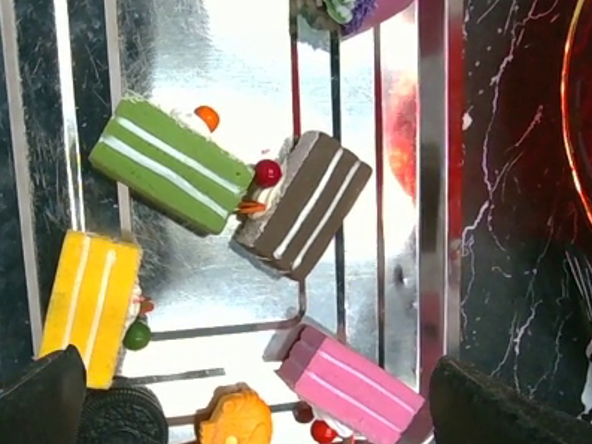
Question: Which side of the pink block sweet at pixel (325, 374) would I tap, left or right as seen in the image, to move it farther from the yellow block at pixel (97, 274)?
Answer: Left

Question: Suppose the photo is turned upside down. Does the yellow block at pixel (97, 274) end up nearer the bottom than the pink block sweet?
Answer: Yes

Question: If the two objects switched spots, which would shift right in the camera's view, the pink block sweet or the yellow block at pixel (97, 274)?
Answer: The yellow block

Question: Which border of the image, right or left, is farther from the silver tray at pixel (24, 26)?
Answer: Right

